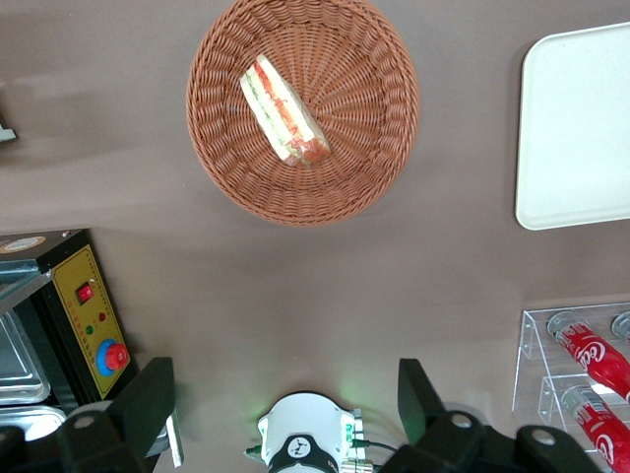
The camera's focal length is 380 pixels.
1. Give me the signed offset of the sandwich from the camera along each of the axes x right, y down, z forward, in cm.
(-3.7, -14.8, 43.3)
